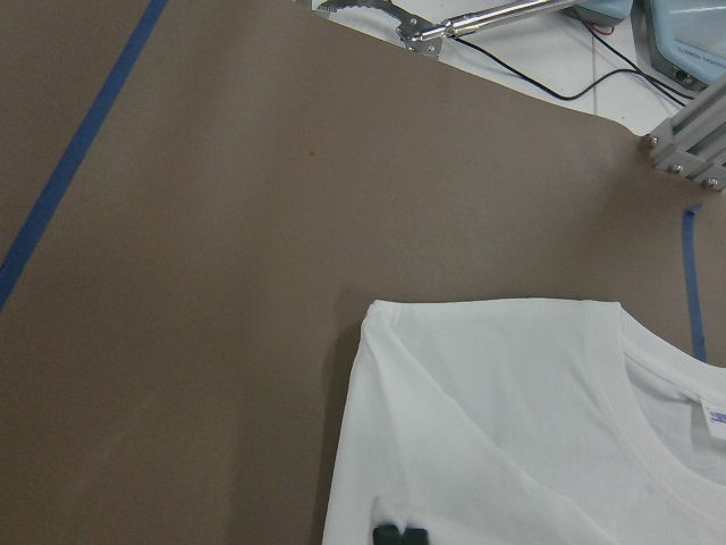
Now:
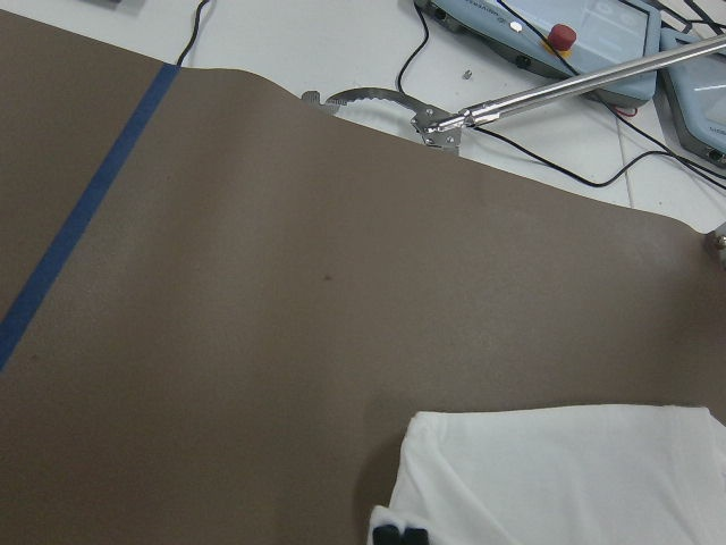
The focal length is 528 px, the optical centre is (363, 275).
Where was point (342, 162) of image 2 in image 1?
[328, 60]
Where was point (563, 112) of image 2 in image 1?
[542, 28]
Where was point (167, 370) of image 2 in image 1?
[186, 217]
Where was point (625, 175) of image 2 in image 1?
[593, 90]
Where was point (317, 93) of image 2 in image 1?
[310, 0]
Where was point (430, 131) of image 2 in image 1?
[413, 39]
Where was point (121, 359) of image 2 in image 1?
[150, 207]
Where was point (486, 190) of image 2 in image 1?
[453, 90]
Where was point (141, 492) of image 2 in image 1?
[170, 300]
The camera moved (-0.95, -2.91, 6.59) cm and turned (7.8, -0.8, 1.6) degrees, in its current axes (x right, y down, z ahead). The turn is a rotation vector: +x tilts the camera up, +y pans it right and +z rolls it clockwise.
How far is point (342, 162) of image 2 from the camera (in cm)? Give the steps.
Match in image 1: (328, 60)
Lens distortion: small
With the camera's turn undone = (328, 60) rotated by (-7.8, 0.8, -1.6) degrees = (332, 141)
Parallax in y = 141 - 162 = -21 px
Pixels from centre = 141 - 275 = -134 px
Depth = (focal length · move down - pixels from centre · move ahead) / parallax = (528 · (-2.91) - (-134) · 6.59) / (-21) = (-1536.48 - (-883.06)) / (-21) = -653.42 / (-21) = 31.1 cm
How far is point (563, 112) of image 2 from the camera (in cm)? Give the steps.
Match in image 1: (542, 28)
Lens distortion: small
With the camera's turn undone = (542, 28) rotated by (-7.8, 0.8, -1.6) degrees = (535, 105)
Parallax in x = 535 - 563 = -28 px
Pixels from centre = 535 - 363 = 172 px
Depth = (focal length · move right - pixels from centre · move ahead) / parallax = (528 · (-0.95) - 172 · 6.59) / (-28) = (-501.6 - 1133.48) / (-28) = -1635.08 / (-28) = 58.4 cm
